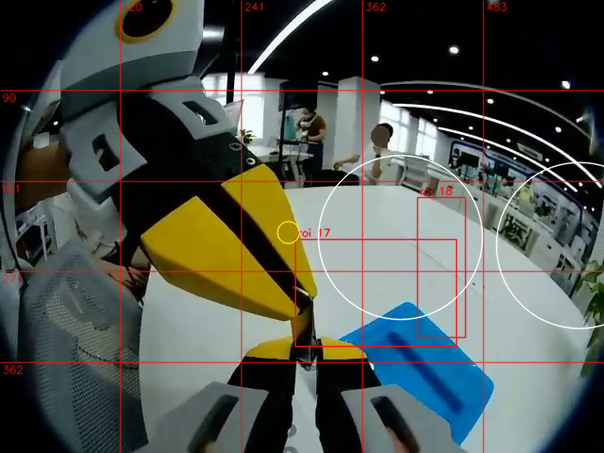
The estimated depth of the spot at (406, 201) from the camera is 78.3 centimeters.
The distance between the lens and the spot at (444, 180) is 207.9 centimeters.
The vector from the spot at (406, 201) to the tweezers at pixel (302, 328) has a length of 85.6 centimeters.
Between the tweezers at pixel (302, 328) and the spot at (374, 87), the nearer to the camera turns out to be the tweezers at pixel (302, 328).
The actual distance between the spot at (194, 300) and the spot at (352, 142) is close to 376.3 centimeters.
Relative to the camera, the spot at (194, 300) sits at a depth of 25.8 centimeters.
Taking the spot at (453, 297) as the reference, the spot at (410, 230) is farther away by 23.7 centimeters.
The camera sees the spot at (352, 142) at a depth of 334.1 centimeters.
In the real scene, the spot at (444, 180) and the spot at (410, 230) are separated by 230.9 centimeters, point to point.
